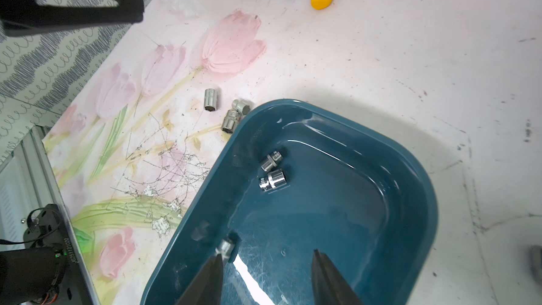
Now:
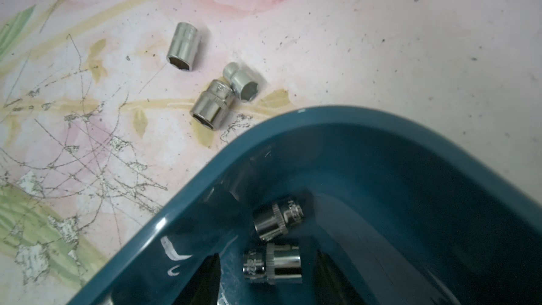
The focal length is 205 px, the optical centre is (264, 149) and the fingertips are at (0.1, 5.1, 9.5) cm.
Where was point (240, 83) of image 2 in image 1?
[241, 108]
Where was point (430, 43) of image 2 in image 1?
[327, 59]
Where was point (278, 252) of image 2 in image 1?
[273, 174]
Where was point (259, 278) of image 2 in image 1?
[268, 189]
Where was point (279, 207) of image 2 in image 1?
[269, 155]
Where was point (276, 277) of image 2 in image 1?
[276, 187]
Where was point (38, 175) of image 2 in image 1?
[152, 185]
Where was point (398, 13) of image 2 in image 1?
[310, 49]
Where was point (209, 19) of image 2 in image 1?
[219, 82]
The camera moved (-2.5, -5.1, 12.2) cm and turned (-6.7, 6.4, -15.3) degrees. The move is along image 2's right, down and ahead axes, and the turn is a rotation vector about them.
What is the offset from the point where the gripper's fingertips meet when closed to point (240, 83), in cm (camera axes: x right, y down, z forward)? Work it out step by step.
Same point in image 1: (241, 108)
Lens distortion: small
With the camera's turn undone = (241, 108) rotated by (6.7, -6.4, 15.3) degrees = (232, 74)
Disparity in y = 74 - 83 = -9 px, too small to triangulate
Depth ≈ 12.7 cm
Right of the camera ≈ -1.4 cm
Down from the camera ≈ -3.8 cm
From the fingertips = (right, down, depth) - fingertips = (-1.4, -3.8, 12.7) - (0.1, 5.1, 9.5) = (-1.5, -8.9, 3.2) cm
Between the fingers? no
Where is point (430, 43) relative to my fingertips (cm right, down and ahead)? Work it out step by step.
Same point in image 1: (327, 59)
Lens distortion: small
With the camera's turn undone = (327, 59) rotated by (6.7, -6.4, 15.3) degrees = (330, 51)
Disparity in x = 330 - 430 = -100 px
Pixels from centre = 330 - 264 = 66 px
Depth = (focal length * move right - pixels from centre * move ahead) / disparity = (205 * (-2.5) - 66 * 12.2) / (-100) = (-512.5 - 805.2) / (-100) = -1317.7 / (-100) = 13.2 cm
Right of the camera ≈ 10.8 cm
Down from the camera ≈ -6.4 cm
From the fingertips = (right, down, depth) - fingertips = (10.8, -6.4, 13.2) - (0.1, 5.1, 9.5) = (10.7, -11.5, 3.7) cm
Between the fingers? no
